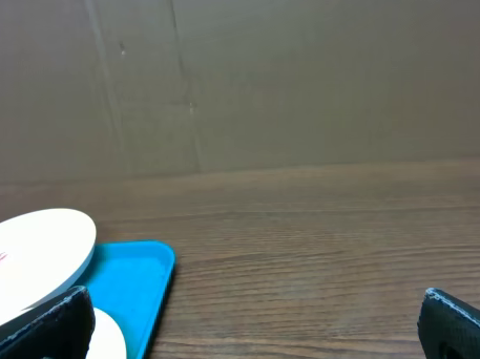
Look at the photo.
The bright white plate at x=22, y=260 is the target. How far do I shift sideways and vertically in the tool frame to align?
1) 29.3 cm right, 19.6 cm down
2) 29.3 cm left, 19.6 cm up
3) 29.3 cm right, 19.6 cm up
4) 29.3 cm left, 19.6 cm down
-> 4
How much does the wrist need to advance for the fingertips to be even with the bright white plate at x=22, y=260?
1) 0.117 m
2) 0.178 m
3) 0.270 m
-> 3
